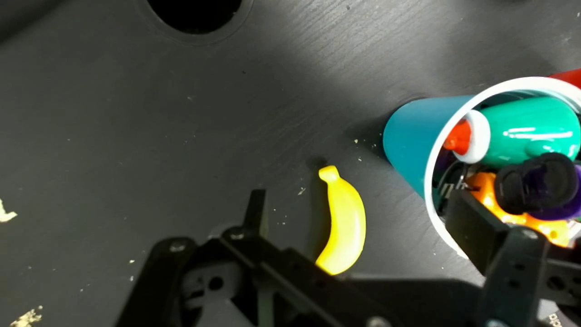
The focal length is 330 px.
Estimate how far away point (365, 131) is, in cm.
28.0
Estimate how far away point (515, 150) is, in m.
0.166
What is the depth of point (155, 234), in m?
0.291
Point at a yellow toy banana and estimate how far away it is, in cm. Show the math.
Location: (343, 248)
Edges: (340, 272), (342, 179)
Size in the image = √((342 − 340)² + (272 − 179)²) = 93 px
Physical size ≈ 8.3 cm
Depth = focal length × physical size / size in the image = 330 × 8.3 / 93 = 29.5 cm
